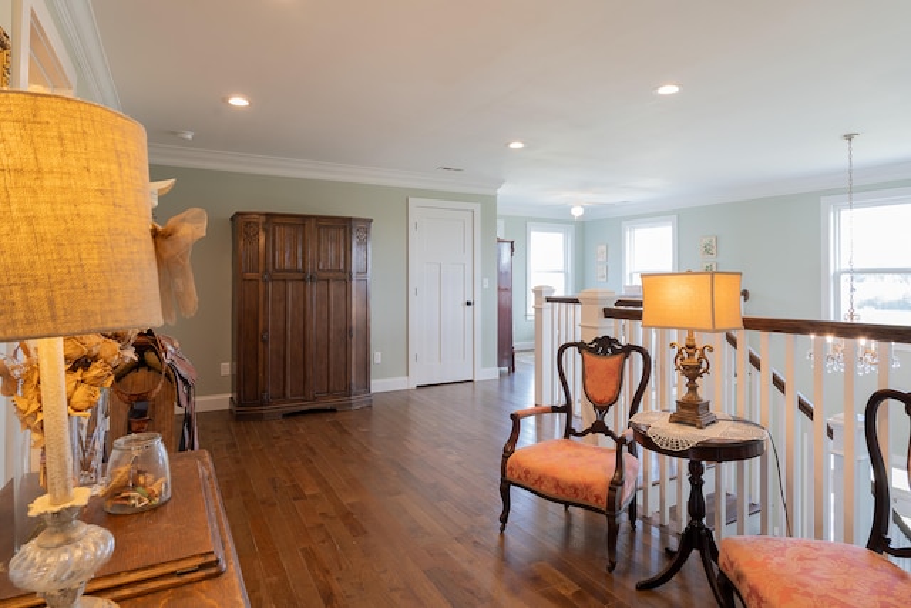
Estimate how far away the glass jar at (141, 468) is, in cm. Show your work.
Edges: (136, 433), (136, 512)
Physical span ≈ 16.4 cm
Apparent span = 512 - 433 = 79 px
Focal length ≈ 510 px
Distance from the camera = focal length · physical span / apparent span = 510 · 16.4 / 79 = 105.9 cm
